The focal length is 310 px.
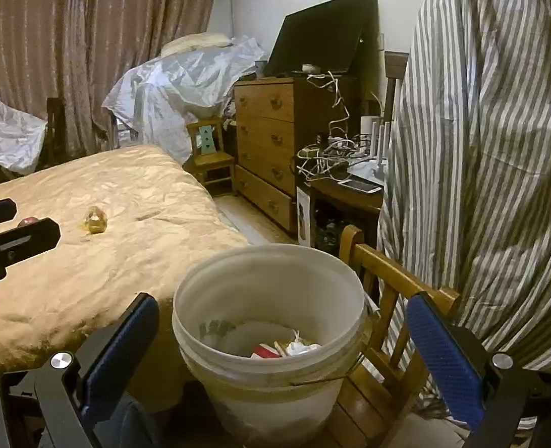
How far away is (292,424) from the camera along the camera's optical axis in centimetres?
37.5

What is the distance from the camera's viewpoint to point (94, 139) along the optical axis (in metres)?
2.497

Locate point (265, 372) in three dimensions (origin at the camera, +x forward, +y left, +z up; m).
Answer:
(0.296, 0.011, -0.154)

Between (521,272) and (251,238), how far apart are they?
4.605 ft

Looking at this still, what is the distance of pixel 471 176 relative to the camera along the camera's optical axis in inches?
24.30

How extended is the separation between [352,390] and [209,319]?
0.294 meters

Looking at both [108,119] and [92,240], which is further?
[108,119]

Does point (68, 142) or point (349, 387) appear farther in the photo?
point (68, 142)

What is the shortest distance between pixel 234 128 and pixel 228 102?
254 mm

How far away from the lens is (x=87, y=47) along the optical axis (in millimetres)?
2138

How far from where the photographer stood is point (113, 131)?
8.107ft

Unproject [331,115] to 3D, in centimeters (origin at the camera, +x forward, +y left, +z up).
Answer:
(141.7, -27.2, 52.2)

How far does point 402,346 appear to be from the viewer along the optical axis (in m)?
0.456

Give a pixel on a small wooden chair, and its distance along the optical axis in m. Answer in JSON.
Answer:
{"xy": [389, 373], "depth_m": 0.470}

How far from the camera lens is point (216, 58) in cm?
225.4

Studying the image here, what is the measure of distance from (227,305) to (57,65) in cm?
295.7

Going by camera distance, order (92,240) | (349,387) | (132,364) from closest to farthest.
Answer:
(132,364), (349,387), (92,240)

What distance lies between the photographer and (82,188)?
0.995 meters
